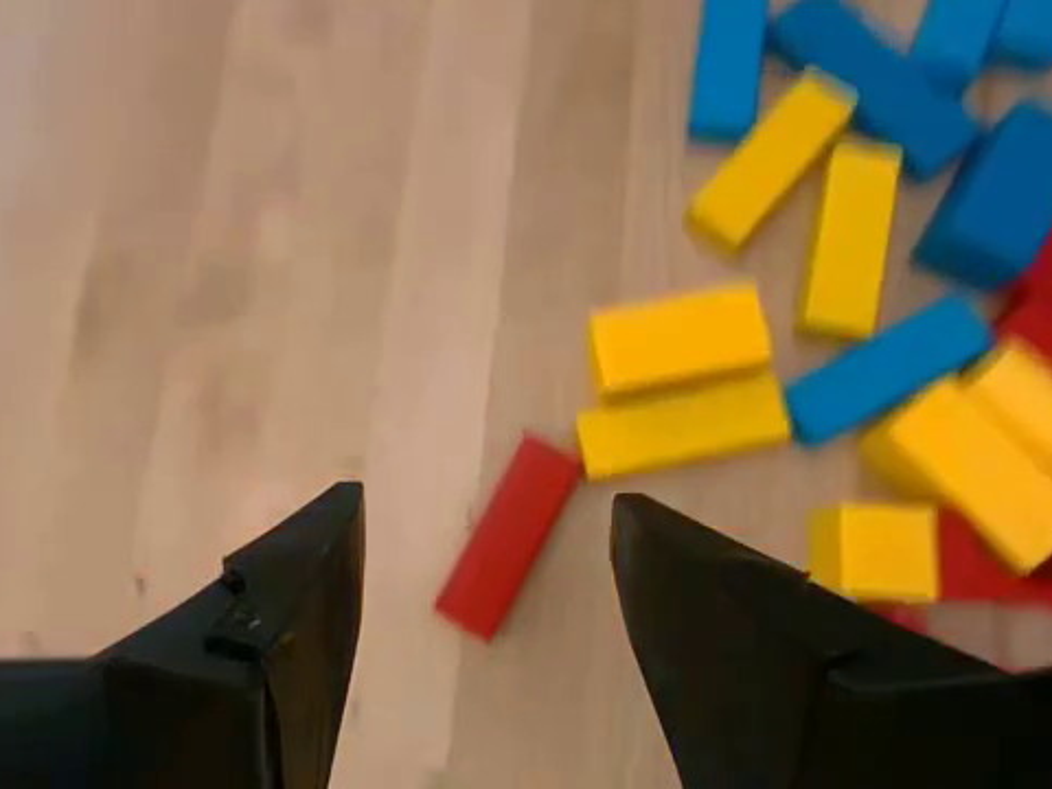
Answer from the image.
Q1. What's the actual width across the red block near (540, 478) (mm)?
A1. I'd say 24 mm.

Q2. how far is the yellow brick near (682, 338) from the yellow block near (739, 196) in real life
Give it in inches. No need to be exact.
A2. Roughly 3 in.

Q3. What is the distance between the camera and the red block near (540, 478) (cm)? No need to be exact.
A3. About 26 cm from the camera.

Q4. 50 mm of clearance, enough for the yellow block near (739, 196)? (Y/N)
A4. Y

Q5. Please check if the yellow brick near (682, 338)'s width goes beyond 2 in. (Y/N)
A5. N

